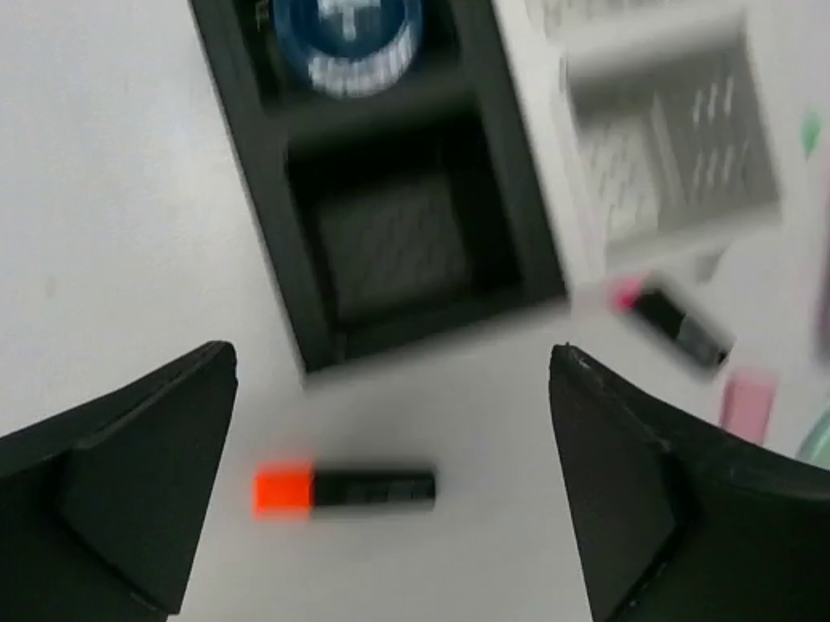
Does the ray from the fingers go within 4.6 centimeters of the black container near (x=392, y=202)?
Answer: No
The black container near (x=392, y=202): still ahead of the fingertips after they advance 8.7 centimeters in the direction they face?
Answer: Yes
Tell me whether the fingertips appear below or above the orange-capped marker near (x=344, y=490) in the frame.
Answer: Above
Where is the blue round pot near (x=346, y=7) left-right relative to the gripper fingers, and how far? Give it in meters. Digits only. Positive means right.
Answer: -0.022
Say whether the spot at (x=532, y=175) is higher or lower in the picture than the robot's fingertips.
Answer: Higher
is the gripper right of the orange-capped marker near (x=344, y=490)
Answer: Yes
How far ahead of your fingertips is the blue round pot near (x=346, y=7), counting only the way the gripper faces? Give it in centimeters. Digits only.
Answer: 16.6
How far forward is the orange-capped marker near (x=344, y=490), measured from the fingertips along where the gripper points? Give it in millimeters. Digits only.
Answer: 55
